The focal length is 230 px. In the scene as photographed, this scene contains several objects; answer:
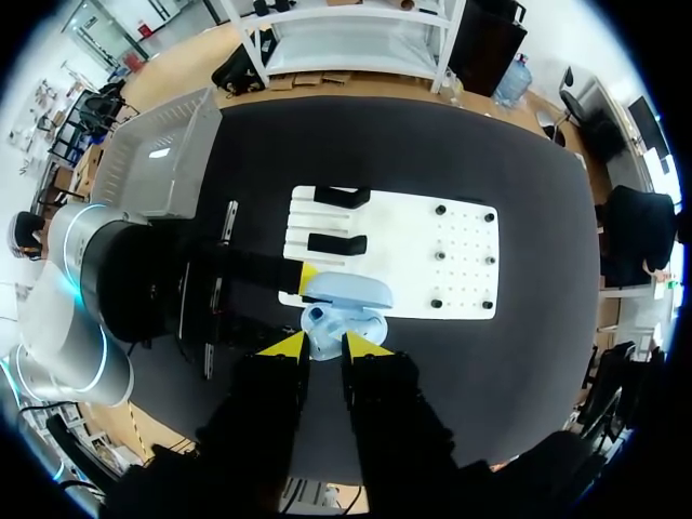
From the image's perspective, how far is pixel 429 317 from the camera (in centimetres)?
26.3

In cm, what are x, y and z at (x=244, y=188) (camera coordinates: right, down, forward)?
(-13.1, -9.5, 31.6)

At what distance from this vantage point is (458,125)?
11.83 inches

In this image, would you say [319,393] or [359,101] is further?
[359,101]

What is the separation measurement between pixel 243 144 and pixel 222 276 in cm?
27.8

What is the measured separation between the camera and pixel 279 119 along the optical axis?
0.33m

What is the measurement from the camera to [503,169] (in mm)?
283

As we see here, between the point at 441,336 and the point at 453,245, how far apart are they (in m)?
0.12

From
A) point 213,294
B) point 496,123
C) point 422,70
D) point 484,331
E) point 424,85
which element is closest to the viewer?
point 213,294

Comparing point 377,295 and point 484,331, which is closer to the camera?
point 377,295

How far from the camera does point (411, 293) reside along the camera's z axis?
0.27 metres

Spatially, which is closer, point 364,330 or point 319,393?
point 364,330

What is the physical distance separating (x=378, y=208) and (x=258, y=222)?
0.16m

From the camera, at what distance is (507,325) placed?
0.825 feet

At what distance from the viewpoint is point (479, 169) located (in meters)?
0.29

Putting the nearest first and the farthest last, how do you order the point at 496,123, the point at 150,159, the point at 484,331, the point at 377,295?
the point at 377,295
the point at 484,331
the point at 496,123
the point at 150,159

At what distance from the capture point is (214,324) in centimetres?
14.1

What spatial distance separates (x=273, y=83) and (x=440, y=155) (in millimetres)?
1465

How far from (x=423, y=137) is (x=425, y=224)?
144 millimetres

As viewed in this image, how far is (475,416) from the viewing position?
0.23 m

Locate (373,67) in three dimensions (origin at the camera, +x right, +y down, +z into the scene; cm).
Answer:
(25.1, -113.4, 104.7)

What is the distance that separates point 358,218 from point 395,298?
110mm

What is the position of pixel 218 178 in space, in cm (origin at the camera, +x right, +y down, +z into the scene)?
(-18.4, -11.9, 32.5)
